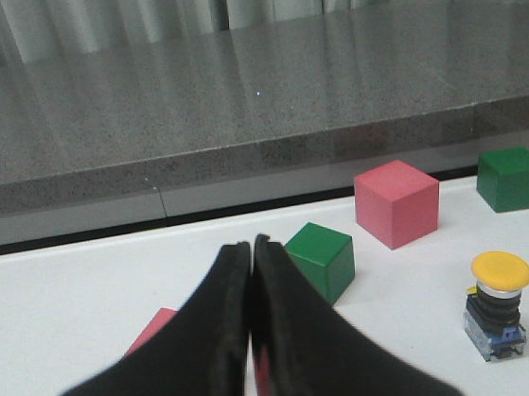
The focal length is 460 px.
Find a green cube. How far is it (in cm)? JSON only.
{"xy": [320, 250], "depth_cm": 41.5}
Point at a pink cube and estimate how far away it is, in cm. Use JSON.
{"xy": [396, 196], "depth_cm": 45.6}
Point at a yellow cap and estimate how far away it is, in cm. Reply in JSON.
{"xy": [502, 271], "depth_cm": 32.9}
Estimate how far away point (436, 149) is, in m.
0.552
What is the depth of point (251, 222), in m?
0.558
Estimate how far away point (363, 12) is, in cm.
105.6
